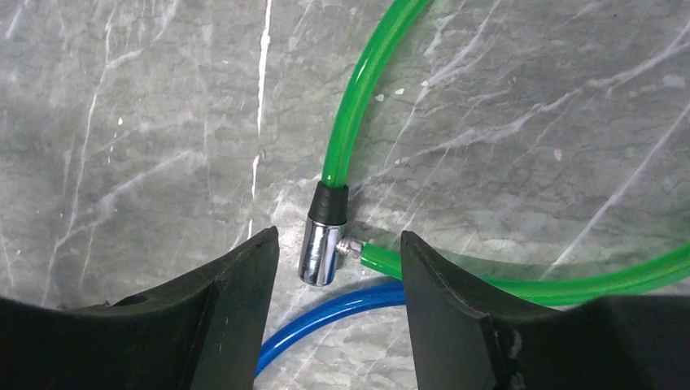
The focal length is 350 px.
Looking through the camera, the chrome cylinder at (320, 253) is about 19.3 cm away.
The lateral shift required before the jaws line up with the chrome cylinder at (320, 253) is 1.1 cm left.
